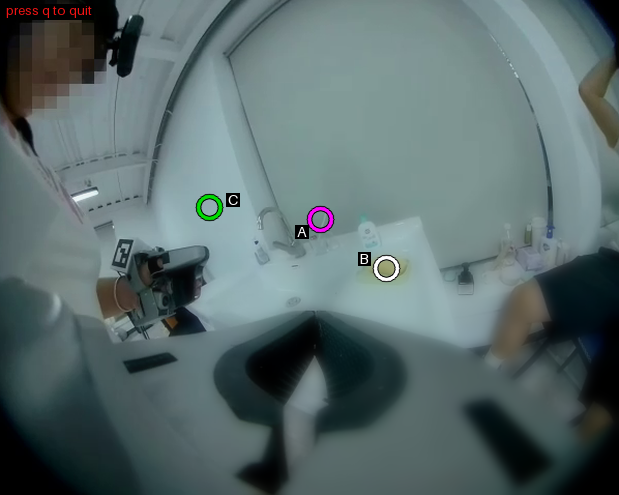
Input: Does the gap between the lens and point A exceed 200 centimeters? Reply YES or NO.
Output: NO
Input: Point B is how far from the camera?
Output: 32.4 centimeters
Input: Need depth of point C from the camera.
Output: 113.8 centimeters
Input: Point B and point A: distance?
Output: 61.3 centimeters
